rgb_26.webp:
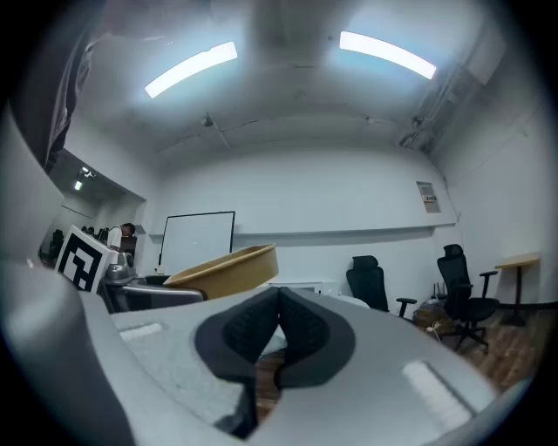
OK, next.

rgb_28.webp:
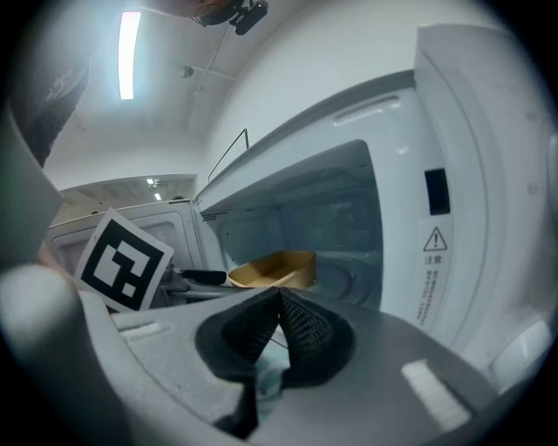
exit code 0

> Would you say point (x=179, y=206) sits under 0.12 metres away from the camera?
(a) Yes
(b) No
b
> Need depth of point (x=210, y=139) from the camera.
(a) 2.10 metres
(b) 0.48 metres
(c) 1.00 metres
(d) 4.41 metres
a
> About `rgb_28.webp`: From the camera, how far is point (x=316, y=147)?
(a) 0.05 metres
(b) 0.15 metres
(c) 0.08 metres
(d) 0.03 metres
c
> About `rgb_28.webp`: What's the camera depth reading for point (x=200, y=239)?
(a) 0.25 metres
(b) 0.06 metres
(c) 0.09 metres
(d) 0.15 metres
a
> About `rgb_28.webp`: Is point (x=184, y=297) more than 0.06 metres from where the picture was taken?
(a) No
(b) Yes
b
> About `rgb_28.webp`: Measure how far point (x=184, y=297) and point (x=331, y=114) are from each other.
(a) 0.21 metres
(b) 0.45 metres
a
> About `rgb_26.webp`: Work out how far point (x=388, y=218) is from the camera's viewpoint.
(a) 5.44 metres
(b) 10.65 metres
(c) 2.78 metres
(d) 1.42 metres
d
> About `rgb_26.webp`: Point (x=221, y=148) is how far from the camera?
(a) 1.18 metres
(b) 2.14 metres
b
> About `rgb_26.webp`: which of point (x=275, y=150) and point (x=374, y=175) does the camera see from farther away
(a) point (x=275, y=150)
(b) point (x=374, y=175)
a
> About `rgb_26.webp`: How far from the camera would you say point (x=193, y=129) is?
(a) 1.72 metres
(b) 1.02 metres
a
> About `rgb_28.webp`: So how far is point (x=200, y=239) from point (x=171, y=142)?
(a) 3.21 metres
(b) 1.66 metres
a
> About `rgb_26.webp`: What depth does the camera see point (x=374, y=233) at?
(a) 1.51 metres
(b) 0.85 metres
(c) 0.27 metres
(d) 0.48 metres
a
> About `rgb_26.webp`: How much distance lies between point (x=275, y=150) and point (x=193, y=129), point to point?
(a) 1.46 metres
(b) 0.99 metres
a
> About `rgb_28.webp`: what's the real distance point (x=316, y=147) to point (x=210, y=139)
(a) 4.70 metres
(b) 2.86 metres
b
